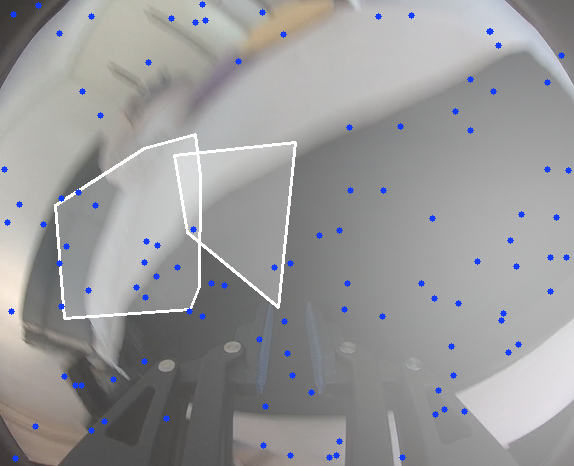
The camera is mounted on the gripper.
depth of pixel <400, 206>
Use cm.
About 14.3 centimetres.

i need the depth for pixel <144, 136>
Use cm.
About 84.5 centimetres.

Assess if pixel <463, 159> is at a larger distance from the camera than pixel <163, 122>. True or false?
False.

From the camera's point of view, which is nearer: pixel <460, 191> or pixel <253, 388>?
Pixel <253, 388>.

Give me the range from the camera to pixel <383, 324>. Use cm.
About 12.4 centimetres.

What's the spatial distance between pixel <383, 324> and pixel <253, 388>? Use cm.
About 9.4 centimetres.

